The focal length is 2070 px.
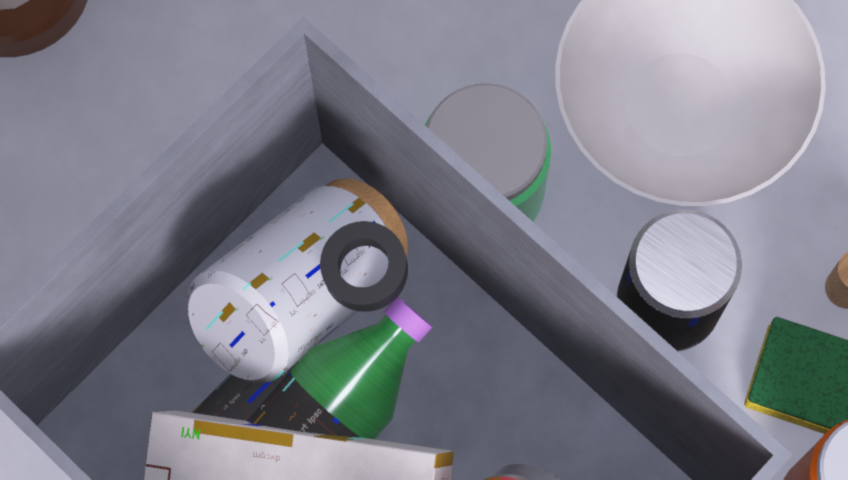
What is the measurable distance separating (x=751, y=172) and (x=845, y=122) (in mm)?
92

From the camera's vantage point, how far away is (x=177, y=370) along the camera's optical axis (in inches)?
57.03

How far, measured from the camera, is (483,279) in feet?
4.714

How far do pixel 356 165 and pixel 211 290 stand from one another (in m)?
0.199

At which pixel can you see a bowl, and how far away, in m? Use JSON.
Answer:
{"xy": [690, 93], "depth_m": 1.501}

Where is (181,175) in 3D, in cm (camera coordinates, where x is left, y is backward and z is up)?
(15.2, -129.6, 4.0)

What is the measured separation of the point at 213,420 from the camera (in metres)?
1.295

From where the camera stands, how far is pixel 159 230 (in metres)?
1.340

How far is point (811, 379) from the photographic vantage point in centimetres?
142.0

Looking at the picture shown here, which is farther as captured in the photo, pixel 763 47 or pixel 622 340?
pixel 763 47

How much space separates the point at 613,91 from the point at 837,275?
0.696ft

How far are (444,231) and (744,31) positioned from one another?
274 mm

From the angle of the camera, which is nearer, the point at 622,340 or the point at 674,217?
the point at 622,340

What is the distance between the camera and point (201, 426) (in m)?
1.291

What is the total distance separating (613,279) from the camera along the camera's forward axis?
4.815 feet

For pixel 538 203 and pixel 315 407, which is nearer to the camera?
pixel 315 407

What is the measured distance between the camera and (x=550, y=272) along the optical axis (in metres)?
1.278

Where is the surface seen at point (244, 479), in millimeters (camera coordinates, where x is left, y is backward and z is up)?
(111, -1281, -148)
